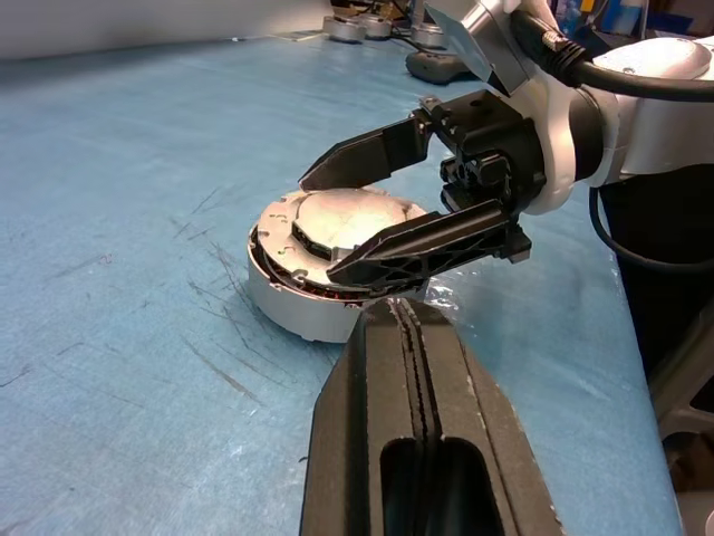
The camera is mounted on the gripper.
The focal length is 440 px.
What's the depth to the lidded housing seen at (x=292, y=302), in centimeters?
19.1
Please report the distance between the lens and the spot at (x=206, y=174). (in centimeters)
34.2
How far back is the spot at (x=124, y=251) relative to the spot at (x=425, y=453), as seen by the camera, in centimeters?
18.9
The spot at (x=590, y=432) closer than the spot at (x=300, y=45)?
Yes
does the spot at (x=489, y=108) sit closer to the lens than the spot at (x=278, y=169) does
Yes
